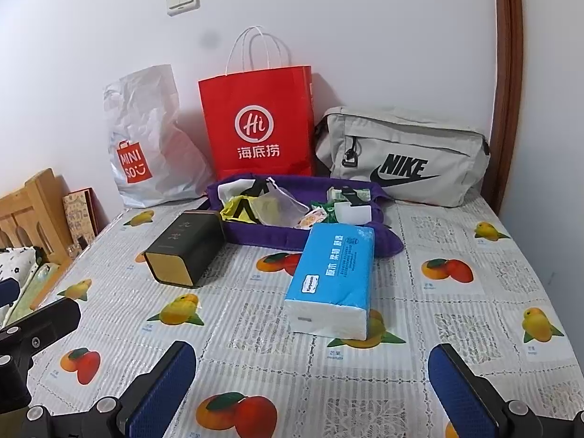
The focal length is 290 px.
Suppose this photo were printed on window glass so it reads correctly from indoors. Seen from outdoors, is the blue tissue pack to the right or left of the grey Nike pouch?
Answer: right
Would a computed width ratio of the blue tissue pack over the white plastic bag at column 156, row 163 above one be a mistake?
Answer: yes
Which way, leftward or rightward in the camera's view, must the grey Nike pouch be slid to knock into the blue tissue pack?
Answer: leftward
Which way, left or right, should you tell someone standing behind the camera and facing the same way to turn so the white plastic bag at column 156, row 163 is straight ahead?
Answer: left
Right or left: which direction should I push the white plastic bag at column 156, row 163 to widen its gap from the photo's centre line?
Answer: left
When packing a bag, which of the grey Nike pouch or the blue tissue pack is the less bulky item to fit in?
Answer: the blue tissue pack
